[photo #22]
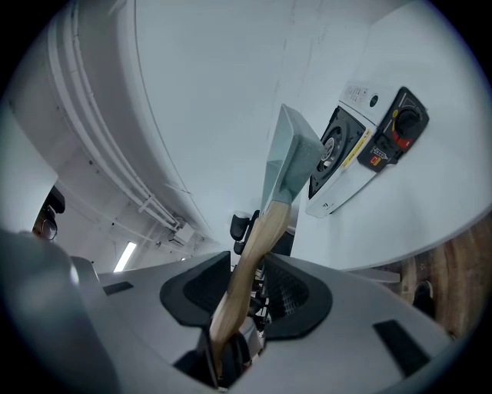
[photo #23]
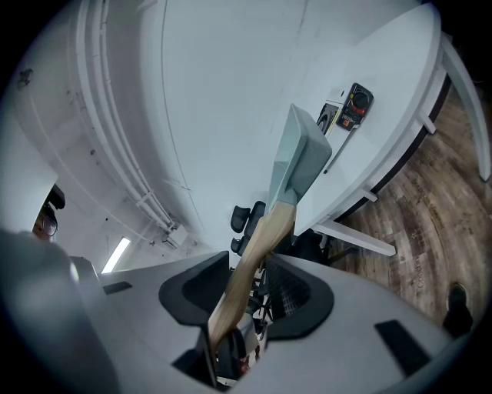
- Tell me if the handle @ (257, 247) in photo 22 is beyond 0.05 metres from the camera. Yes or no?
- yes
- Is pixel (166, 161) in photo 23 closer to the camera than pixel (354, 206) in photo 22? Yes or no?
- no
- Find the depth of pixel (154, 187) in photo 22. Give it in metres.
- approx. 2.54 metres
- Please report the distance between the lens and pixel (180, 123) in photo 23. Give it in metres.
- approx. 0.99 metres
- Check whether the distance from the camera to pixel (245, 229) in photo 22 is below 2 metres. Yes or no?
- yes
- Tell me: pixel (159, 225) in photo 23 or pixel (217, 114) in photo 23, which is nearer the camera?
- pixel (217, 114) in photo 23
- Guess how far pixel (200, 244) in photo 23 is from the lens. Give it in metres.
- approx. 5.42 metres
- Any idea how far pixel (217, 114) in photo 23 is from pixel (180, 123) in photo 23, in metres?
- approx. 0.48 metres
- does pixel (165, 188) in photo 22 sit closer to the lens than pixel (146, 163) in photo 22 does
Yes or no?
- no
